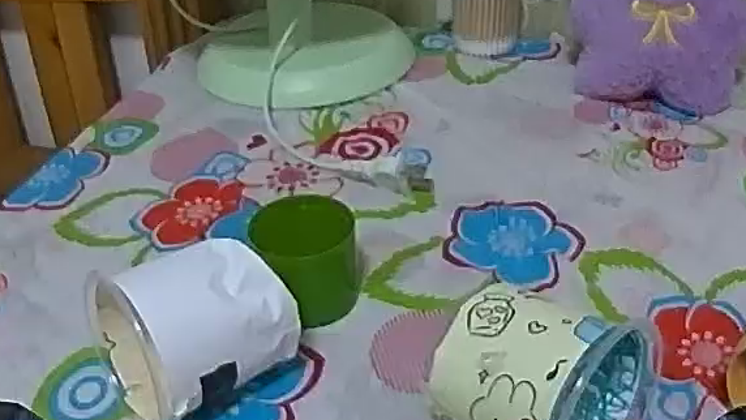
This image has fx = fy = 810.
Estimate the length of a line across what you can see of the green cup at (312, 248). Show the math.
True size ≈ 6.6 cm
Edges: (281, 199), (351, 309)
Size in the image = sqrt((351 - 281)^2 + (309 - 199)^2) = 130 px
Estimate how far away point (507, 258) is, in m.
0.43
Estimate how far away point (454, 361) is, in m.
0.30
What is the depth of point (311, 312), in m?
0.39
